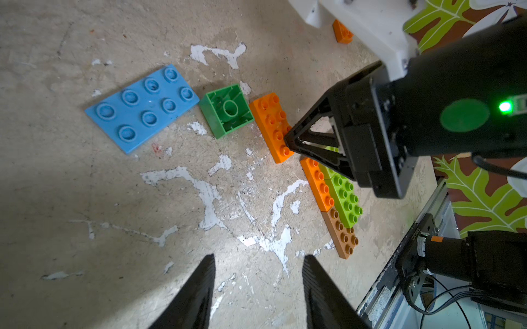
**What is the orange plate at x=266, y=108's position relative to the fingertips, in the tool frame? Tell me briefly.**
Go 5 millimeters to the right, 49 millimeters up and 123 millimeters forward.

